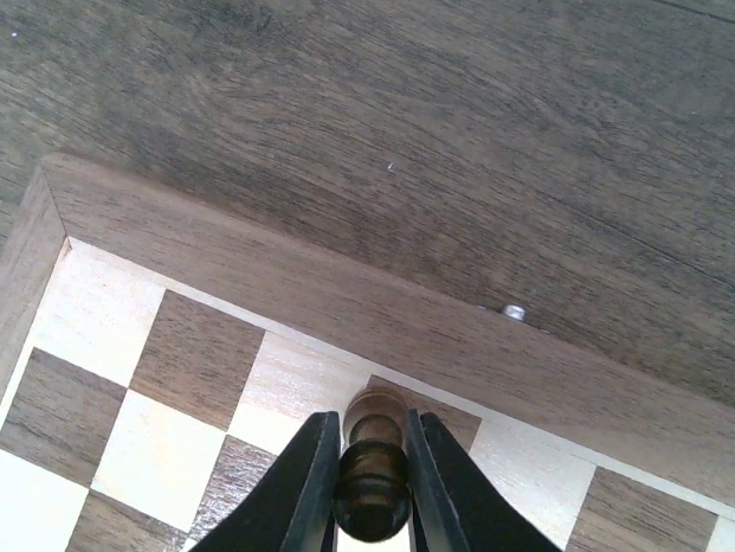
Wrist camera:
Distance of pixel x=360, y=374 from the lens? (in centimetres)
Its depth is about 12.2 centimetres.

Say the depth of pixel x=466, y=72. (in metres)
Pixel x=466, y=72 sits about 0.147 metres away.

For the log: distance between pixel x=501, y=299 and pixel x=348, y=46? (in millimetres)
Somewhere around 96 millimetres.

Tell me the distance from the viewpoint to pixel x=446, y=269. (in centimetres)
Roughly 14.6 centimetres from the viewpoint.

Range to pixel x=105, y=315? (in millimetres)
Somewhere near 128 millimetres.

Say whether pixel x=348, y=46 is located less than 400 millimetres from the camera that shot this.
yes

